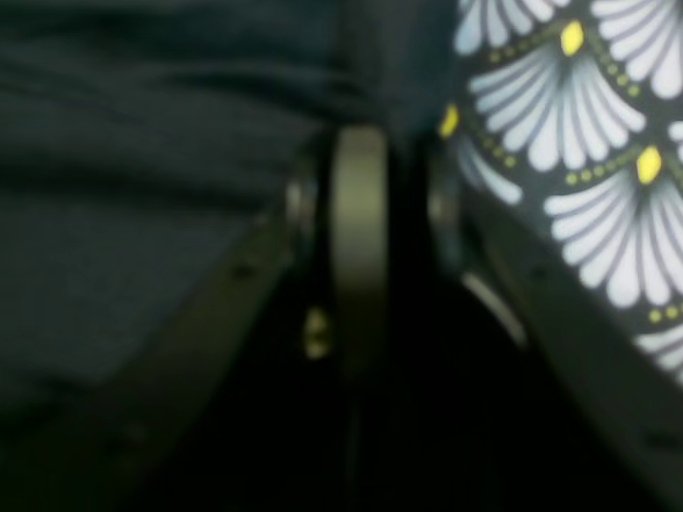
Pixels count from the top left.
### Which is closer to the camera if you compare the spot at pixel x=675, y=510 and the spot at pixel x=484, y=307?
spot at pixel x=675, y=510

### I want to know how far the spot at pixel x=191, y=420 is from the camera. I need it in cm.
6.2

### Quick check: how far is the spot at pixel x=633, y=376 from the spot at pixel x=675, y=510, in cm?
1.8

### what depth is the spot at pixel x=526, y=338 at
I need it in cm.
7.2

### Tell me how far into the scene the spot at pixel x=633, y=376 sits, measured from the camera. I need it in cm.
6.5

### What's the range from the camera to the spot at pixel x=577, y=334, in cm?
7.1

### How much distance lies between the spot at pixel x=526, y=338 and the spot at pixel x=191, y=420, point to point, in cm?
3.7

